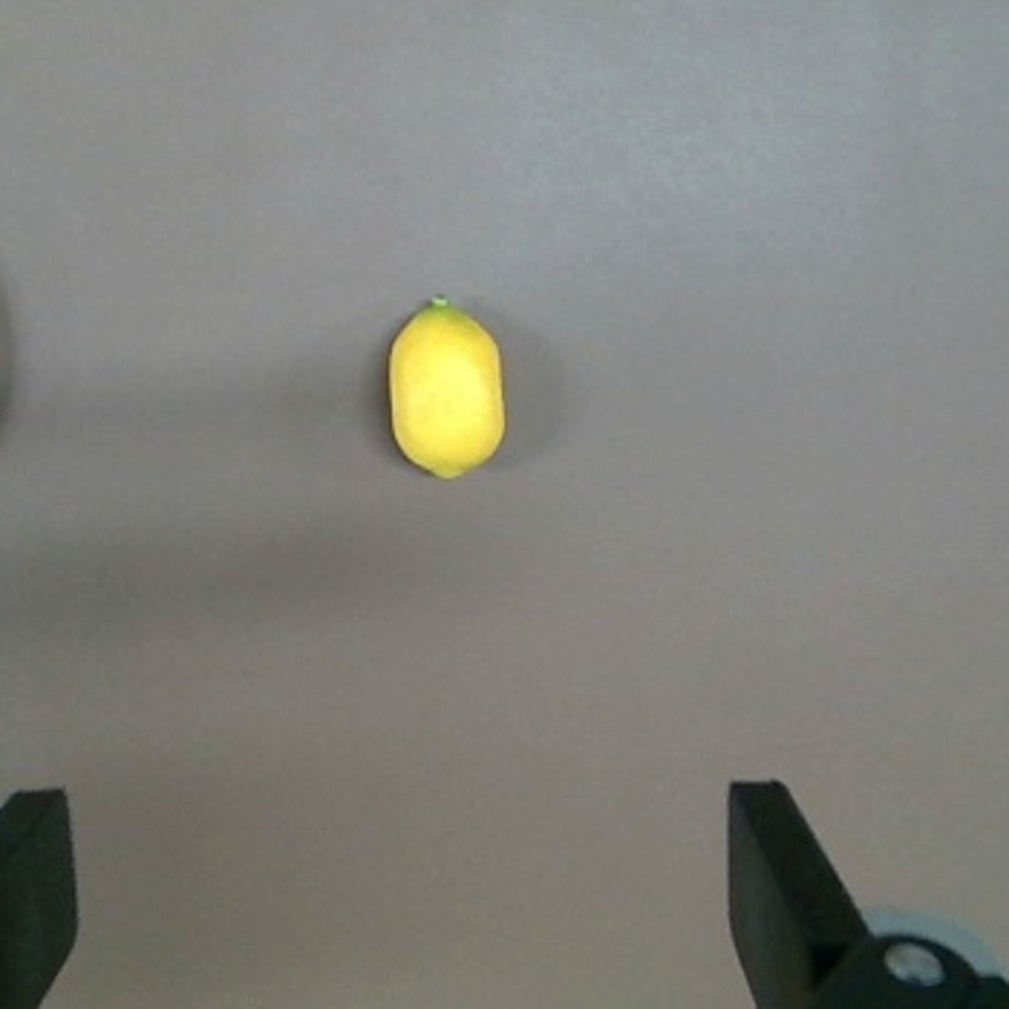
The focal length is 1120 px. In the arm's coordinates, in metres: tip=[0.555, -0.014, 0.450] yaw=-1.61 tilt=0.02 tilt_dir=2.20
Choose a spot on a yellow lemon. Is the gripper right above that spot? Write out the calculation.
Yellow lemon: at (442, 390)
Spot straight below the gripper: (462, 410)
Gap right in the image ≈ -0.010 m
Gap up in the image ≈ 0.010 m
Image right, in the arm's axes = (cos(yaw), sin(yaw)) = (cos(-1.61), sin(-1.61)) = (-0.039, -0.999)
Image up, in the arm's axes = (-sin(yaw), cos(yaw)) = (0.999, -0.039)
Move = gap right · image right + gap up · image up = -0.010 · (-0.039, -0.999) + 0.010 · (0.999, -0.039) = (0.010, 0.010) m
New position = tip + move = (0.555, -0.014) + (0.010, 0.010) = (0.565, -0.004) m
Length of the move = √(0.010² + 0.010²) = 0.014 m
Lined up (within 0.02 m)? 0.014 < 0.02, so yes
